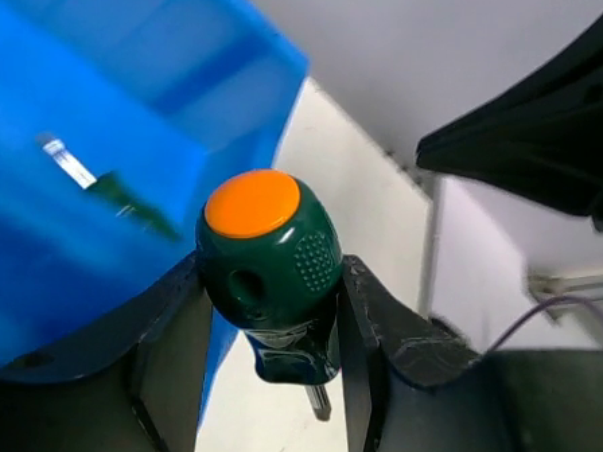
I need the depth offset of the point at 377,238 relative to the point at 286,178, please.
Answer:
383 mm
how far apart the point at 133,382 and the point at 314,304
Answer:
56 mm
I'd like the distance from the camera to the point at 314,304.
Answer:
126 mm
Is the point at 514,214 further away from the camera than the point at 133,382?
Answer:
Yes
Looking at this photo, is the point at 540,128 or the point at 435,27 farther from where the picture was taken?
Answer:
The point at 435,27
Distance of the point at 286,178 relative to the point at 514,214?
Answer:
634 mm
